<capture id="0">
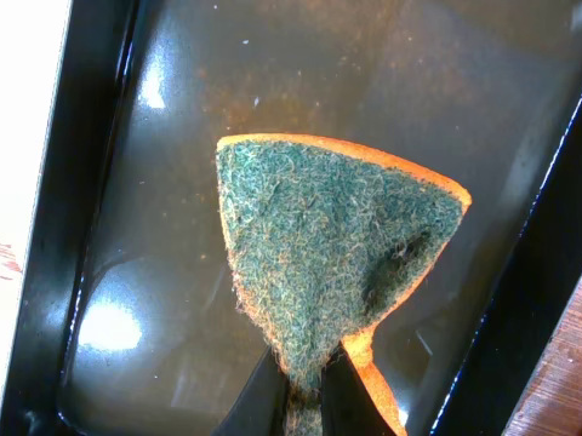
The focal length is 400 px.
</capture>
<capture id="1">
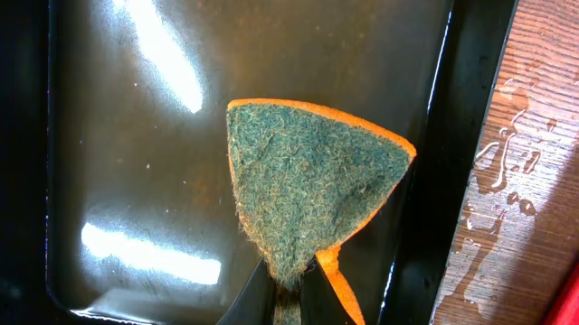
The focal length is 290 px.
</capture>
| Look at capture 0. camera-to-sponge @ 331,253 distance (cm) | 8.0 |
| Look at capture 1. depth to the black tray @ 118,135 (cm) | 13.9 |
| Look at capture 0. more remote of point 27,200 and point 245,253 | point 27,200 |
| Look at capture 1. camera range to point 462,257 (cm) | 15.4 |
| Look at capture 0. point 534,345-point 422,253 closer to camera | point 422,253 |
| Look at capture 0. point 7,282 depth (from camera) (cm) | 17.1 |
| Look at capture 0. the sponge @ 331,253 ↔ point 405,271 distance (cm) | 1.6 |
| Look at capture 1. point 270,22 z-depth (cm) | 13.0 |
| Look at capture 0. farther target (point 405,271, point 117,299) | point 117,299 |
